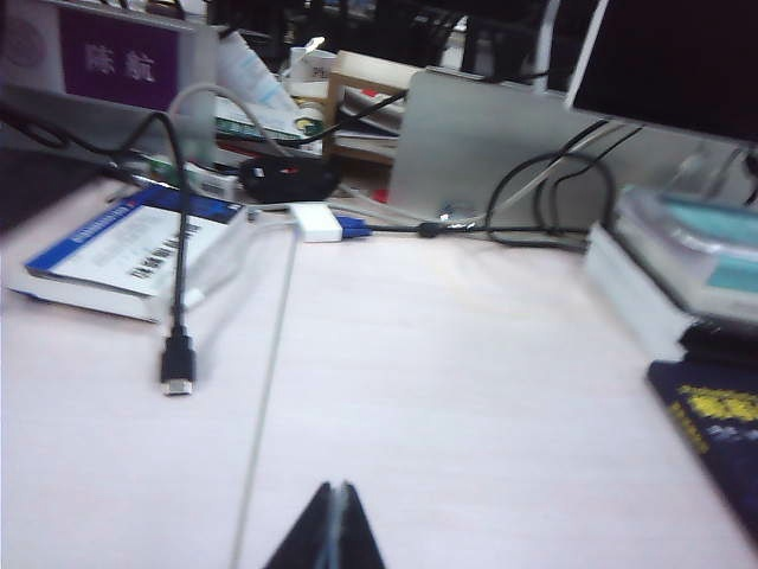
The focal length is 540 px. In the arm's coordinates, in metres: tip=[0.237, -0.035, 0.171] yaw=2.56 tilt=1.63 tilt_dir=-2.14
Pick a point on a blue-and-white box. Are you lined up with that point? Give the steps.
Blue-and-white box: pixel (124, 249)
Spot straight below the gripper: below the image
Offset right in the image ≈ -0.183 m
Offset up in the image ≈ 0.315 m
Image right, in the arm's axes = (cos(yaw), sin(yaw)) = (cos(2.56), sin(2.56)) = (-0.836, 0.549)
Image up, in the arm's axes = (-sin(yaw), cos(yaw)) = (-0.549, -0.836)
Move = offset right × image right + offset up × image up = -0.183 × (-0.836, 0.549) + 0.315 × (-0.549, -0.836) = (-0.020, -0.364) m
New position = tip + move = (0.237, -0.035) + (-0.020, -0.364) = (0.217, -0.399) m
Distance to move = √((-0.020)² + (-0.364)²) = 0.365 m
Lined up (within 0.02 m)? 0.365 ≥ 0.02, so no
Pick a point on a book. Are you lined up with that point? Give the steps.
Book: pixel (717, 433)
Spot straight below the gripper: below the image
Offset right in the image ≈ 0.250 m
Offset up in the image ≈ 0.217 m
Image right, in the arm's axes = (cos(yaw), sin(yaw)) = (cos(2.56), sin(2.56)) = (-0.836, 0.549)
Image up, in the arm's axes = (-sin(yaw), cos(yaw)) = (-0.549, -0.836)
Move = offset right × image right + offset up × image up = 0.250 × (-0.836, 0.549) + 0.217 × (-0.549, -0.836) = (-0.328, -0.044) m
New position = tip + move = (0.237, -0.035) + (-0.328, -0.044) = (-0.091, -0.079) m
Distance to move = √((-0.328)² + (-0.044)²) = 0.331 m
Lined up (within 0.02 m)? 0.331 ≥ 0.02, so no
